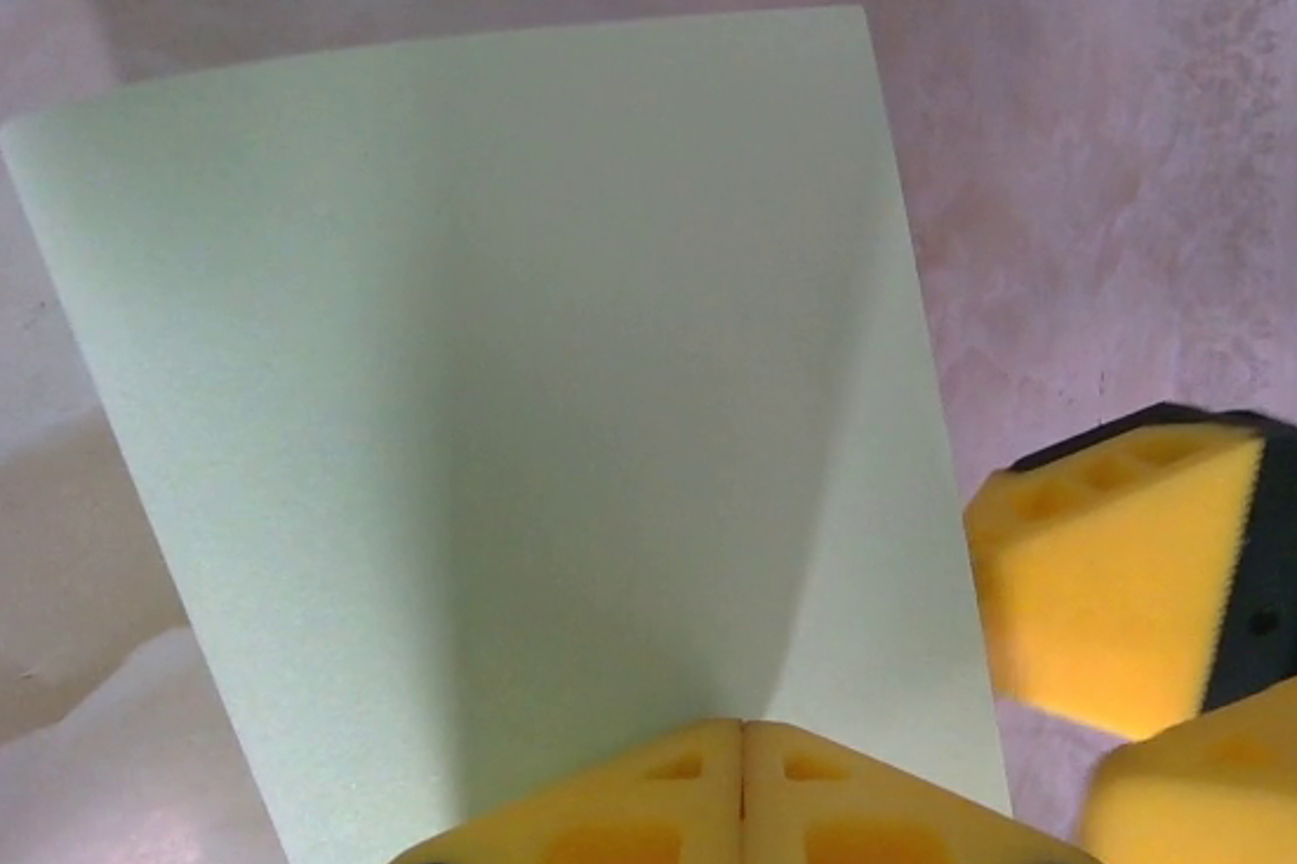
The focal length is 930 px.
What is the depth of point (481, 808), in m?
0.085
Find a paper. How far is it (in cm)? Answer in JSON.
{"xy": [507, 351], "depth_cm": 8.3}
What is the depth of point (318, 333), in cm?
7.7
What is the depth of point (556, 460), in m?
0.087
